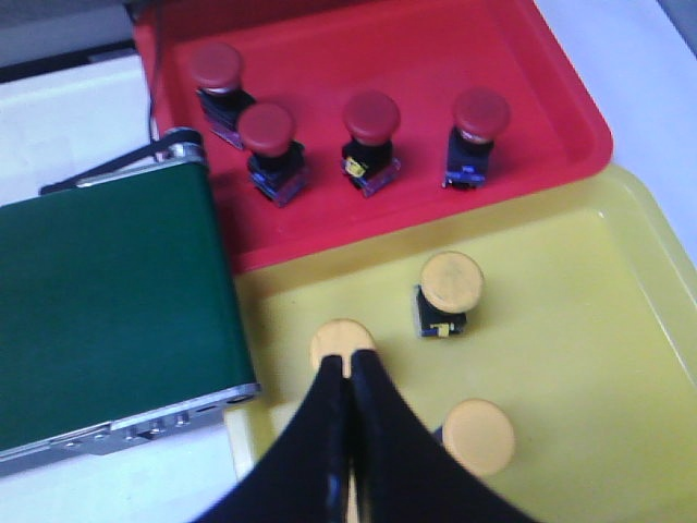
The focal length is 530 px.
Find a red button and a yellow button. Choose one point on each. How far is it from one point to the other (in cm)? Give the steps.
Red button: at (371, 113), depth ≈ 35.2 cm
Yellow button: at (451, 277), depth ≈ 31.2 cm
Gap in the image plane ≈ 11.4 cm
Depth gap = 35.2 − 31.2 = 4.0 cm
Distance = √(gap in the image plane² + depth gap²) = √(11.4² + 4.0²) = 12.1 cm
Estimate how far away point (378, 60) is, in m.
0.468
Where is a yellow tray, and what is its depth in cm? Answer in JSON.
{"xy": [579, 340], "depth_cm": 37.1}
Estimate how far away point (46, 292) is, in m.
0.315
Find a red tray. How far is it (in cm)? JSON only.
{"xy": [419, 51], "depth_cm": 47.2}
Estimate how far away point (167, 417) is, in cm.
29.2
